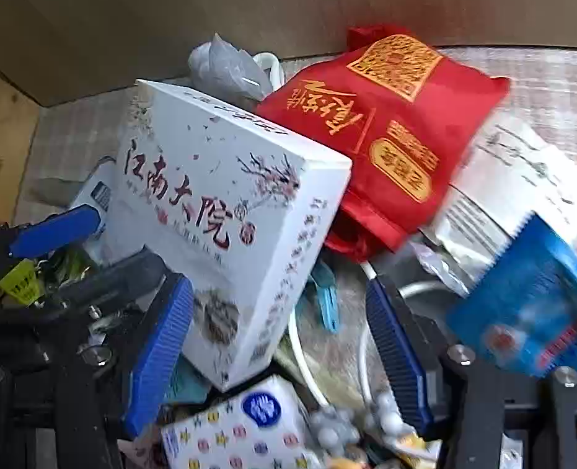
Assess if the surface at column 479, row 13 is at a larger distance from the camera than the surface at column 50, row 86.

no

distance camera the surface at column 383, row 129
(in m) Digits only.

0.155

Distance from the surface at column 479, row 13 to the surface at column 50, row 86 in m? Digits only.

0.406

